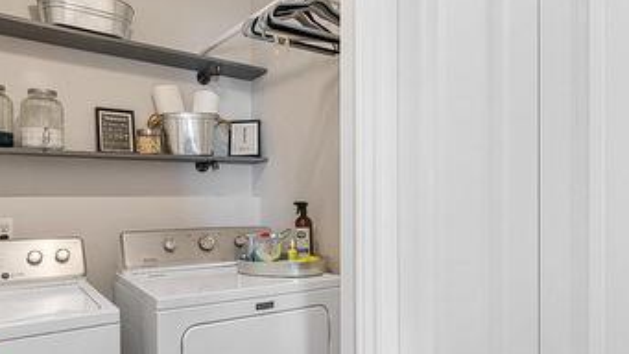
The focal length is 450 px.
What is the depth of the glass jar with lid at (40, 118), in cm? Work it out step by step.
Edges: (40, 87), (40, 149)
Real size ~ 25.6 cm
Size in pixels = 149 - 87 = 62 px
Depth = focal length * real size / size in pixels = 450 * 25.6 / 62 = 185.8 cm
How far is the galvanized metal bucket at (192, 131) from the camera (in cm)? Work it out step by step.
Edges: (147, 121), (226, 125)
Real size ~ 37.4 cm
Size in pixels = sqrt((226 - 147)**2 + (125 - 121)**2) = 79 px
Depth = focal length * real size / size in pixels = 450 * 37.4 / 79 = 213.0 cm
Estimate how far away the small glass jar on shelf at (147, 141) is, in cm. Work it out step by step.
Edges: (147, 127), (147, 154)
Real size ~ 12.8 cm
Size in pixels = 154 - 127 = 27 px
Depth = focal length * real size / size in pixels = 450 * 12.8 / 27 = 213.3 cm
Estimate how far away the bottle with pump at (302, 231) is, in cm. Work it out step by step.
Edges: (302, 200), (305, 254)
Real size ~ 24.8 cm
Size in pixels = sqrt((305 - 302)**2 + (254 - 200)**2) = 54 px
Depth = focal length * real size / size in pixels = 450 * 24.8 / 54 = 206.7 cm
